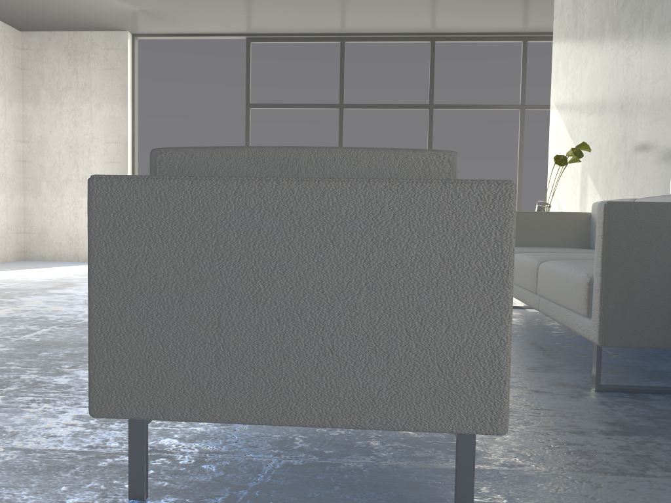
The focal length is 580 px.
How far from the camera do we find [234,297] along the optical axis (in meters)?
1.01

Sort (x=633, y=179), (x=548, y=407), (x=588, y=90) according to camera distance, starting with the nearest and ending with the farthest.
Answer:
1. (x=548, y=407)
2. (x=633, y=179)
3. (x=588, y=90)

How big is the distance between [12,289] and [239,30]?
358 cm

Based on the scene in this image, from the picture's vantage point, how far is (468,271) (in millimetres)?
983

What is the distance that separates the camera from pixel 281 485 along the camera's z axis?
1137 millimetres

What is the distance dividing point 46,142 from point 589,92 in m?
5.44

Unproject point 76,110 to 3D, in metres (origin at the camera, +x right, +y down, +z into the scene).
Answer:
(-2.82, -1.54, 6.32)

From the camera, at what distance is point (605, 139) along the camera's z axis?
152 inches

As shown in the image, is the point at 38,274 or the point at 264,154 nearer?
the point at 264,154

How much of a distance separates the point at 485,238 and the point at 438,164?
162mm

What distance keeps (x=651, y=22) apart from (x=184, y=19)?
4325 millimetres

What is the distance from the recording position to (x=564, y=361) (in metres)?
2.20

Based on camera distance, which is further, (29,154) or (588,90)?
(29,154)

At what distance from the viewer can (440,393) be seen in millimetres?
998

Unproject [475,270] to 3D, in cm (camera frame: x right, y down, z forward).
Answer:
(24, 3, 98)

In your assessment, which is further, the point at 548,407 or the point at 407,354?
the point at 548,407

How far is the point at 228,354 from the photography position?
3.35 feet

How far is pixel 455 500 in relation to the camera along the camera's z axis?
1.03 m

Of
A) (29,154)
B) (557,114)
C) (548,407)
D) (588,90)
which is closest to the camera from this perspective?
(548,407)

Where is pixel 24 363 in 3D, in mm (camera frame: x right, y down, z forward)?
(-1087, 391, 2032)

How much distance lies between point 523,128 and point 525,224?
3.01 metres

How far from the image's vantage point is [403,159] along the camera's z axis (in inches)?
41.1

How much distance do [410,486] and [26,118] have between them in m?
6.59
